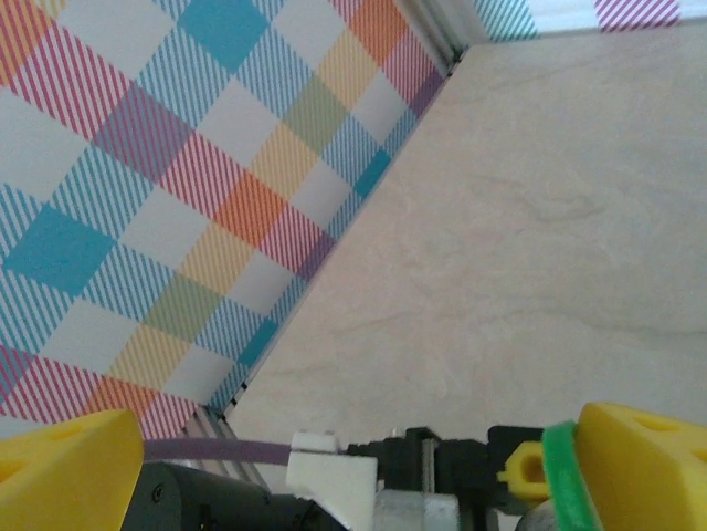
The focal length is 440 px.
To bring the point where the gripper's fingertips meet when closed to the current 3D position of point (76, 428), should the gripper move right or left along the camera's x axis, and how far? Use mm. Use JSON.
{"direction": "left", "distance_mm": 52}

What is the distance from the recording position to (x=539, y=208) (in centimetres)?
48.0

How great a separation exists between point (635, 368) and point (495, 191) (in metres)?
0.25

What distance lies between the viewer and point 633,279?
0.39 m

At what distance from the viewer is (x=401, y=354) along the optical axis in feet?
1.66

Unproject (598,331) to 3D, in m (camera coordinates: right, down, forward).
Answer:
(0.223, 0.057, 0.385)

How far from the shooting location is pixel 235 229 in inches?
25.20

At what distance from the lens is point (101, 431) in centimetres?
7.9

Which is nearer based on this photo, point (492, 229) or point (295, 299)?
point (492, 229)

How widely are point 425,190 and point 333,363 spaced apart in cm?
26.8

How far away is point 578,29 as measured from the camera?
566 mm

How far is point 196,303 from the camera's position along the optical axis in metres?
0.64

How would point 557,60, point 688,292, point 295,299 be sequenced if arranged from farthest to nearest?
point 295,299 → point 557,60 → point 688,292

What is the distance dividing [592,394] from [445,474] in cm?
25.3

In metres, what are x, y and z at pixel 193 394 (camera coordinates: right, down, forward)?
(-0.247, 0.203, 0.690)

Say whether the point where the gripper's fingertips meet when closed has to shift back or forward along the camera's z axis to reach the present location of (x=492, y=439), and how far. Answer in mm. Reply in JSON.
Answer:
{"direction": "forward", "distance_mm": 86}

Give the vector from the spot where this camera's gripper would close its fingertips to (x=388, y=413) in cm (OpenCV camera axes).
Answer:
(4.3, 12.7, 38.8)

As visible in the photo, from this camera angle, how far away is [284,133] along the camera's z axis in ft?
2.09

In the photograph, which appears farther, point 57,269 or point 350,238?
point 350,238

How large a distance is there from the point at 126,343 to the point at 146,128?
0.29 meters

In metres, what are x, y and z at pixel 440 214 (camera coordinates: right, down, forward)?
(0.120, -0.069, 0.568)

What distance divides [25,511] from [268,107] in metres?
0.61

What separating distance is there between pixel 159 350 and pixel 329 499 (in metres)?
0.57

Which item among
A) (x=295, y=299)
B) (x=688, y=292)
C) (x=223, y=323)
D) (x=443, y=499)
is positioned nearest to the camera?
(x=443, y=499)

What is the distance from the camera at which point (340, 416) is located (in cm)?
51.9

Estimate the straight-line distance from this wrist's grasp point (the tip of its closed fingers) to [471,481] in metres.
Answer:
0.11

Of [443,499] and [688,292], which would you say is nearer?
[443,499]
